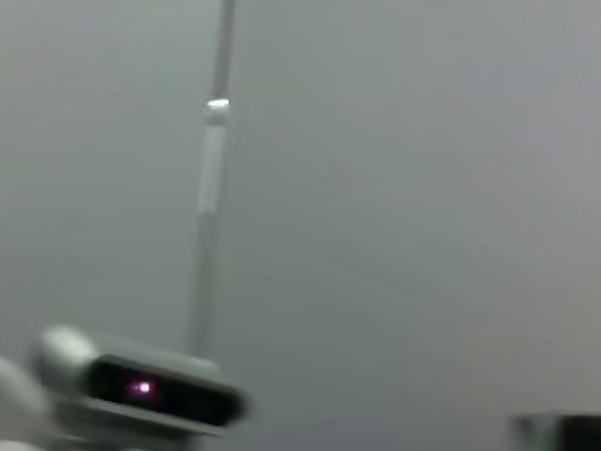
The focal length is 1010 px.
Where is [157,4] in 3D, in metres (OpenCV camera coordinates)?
(-0.100, -0.154, 0.714)

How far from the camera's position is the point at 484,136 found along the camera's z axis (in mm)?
787

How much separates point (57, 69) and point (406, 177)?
26.7 centimetres

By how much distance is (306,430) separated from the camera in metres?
0.743

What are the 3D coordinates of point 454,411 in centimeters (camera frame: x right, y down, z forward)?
(11.8, 14.3, 77.6)

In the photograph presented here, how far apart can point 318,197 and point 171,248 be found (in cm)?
11.5

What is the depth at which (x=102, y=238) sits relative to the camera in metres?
0.703

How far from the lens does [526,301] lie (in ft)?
2.608

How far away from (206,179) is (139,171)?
4.8cm

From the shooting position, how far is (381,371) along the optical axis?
2.493ft

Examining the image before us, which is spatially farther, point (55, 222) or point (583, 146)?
point (583, 146)

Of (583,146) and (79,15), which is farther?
(583,146)

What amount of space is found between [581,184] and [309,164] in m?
0.222

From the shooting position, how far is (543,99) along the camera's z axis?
0.802 m

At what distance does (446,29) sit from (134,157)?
0.256 meters

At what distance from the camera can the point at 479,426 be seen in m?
0.781

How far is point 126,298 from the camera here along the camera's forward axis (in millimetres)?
707

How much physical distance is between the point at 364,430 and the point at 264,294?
0.129 metres

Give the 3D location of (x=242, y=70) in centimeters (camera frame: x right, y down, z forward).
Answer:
(-4.2, -11.1, 73.2)

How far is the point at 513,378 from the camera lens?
790 millimetres
